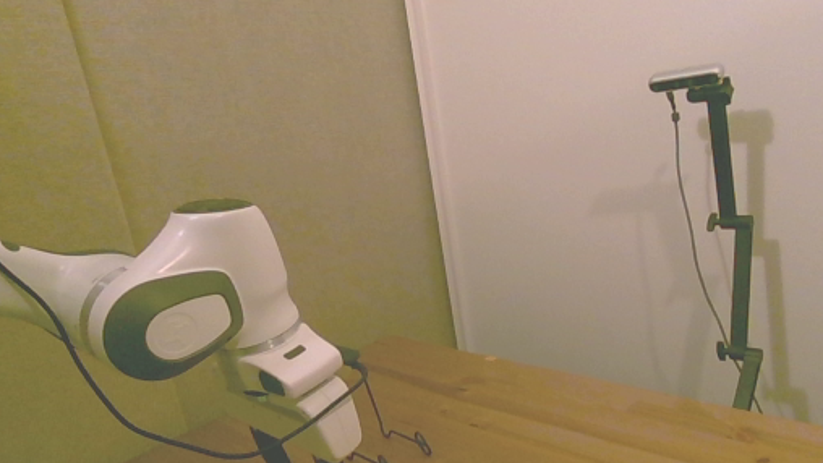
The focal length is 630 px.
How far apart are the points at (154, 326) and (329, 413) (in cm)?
17.2
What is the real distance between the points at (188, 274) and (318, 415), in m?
0.169
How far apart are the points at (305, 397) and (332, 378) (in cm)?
3.4
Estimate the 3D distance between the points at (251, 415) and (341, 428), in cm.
13.8
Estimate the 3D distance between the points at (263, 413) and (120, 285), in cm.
21.4
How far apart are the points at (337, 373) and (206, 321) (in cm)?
13.5
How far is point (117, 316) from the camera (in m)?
0.490
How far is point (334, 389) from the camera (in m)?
0.597
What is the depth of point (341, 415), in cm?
59.7
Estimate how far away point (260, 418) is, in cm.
66.6
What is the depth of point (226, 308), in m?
0.541
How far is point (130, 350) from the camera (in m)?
0.494
